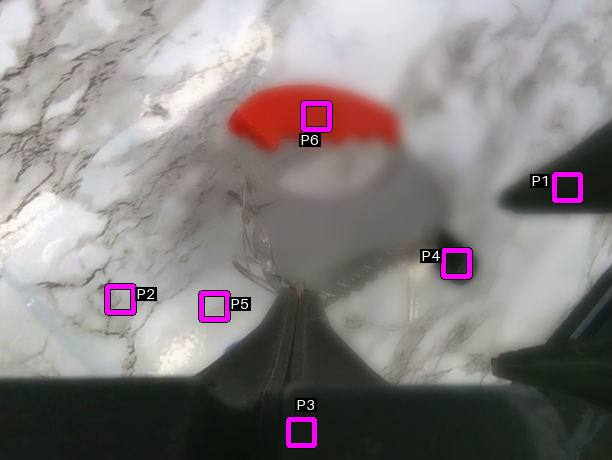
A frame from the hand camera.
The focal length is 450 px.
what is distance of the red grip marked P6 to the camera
approximately 19.5 cm
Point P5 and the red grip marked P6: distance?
approximately 10.6 cm
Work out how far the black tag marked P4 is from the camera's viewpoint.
approximately 27.6 cm
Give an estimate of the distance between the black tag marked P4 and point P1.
approximately 9.2 cm
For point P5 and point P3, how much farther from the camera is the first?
approximately 19.6 cm
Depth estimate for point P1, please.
approximately 19.6 cm
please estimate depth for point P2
approximately 21.0 cm
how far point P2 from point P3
approximately 20.0 cm
